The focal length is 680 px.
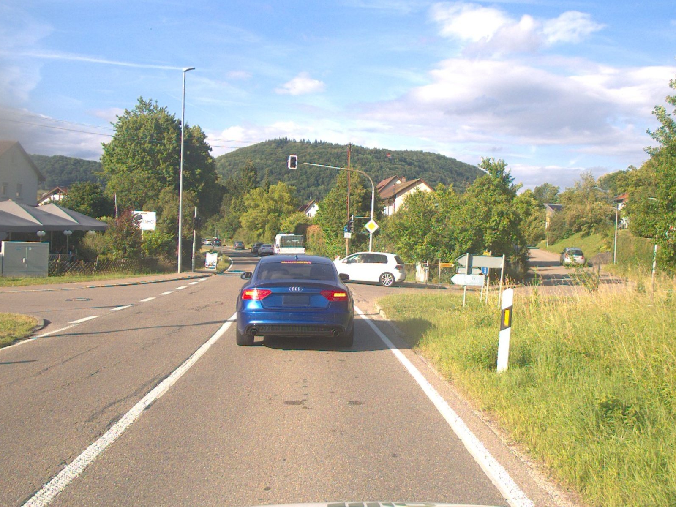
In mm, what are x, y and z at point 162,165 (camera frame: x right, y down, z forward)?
(-19331, -9218, 75431)

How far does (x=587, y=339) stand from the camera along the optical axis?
33.5 feet

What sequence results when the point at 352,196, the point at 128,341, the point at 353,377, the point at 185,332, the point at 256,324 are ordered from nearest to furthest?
the point at 353,377 → the point at 256,324 → the point at 128,341 → the point at 185,332 → the point at 352,196

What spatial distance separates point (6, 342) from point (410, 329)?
6.92 meters

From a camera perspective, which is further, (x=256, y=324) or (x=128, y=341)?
(x=128, y=341)

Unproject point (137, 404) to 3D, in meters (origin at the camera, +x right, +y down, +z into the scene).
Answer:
(-1.95, 1.41, 6.67)

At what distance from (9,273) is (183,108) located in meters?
11.5

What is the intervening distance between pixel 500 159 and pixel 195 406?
107 ft

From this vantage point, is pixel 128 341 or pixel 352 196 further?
pixel 352 196

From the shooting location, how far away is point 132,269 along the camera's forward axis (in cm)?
3635

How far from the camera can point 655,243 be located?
19885mm

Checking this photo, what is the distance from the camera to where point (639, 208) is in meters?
20.0

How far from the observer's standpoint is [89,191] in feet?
183

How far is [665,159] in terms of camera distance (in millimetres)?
17861

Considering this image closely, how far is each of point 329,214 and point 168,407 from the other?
5705 cm

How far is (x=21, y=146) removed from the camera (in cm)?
5923

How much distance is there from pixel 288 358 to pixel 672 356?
4.79 meters

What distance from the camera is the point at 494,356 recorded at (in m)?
8.76

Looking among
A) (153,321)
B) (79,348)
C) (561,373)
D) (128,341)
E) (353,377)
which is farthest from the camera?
(153,321)

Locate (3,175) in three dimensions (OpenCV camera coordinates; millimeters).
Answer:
(-28033, -6262, 57448)

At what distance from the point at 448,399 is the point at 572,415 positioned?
160cm

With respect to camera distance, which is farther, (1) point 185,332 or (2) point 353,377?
(1) point 185,332

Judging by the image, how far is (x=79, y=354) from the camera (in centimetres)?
996
